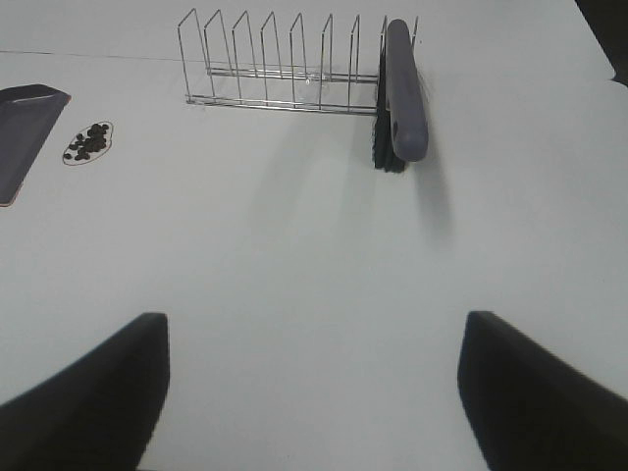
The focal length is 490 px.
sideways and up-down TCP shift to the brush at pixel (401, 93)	Right: 8.5cm and up: 2.0cm
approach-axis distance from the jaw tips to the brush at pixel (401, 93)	34.4cm
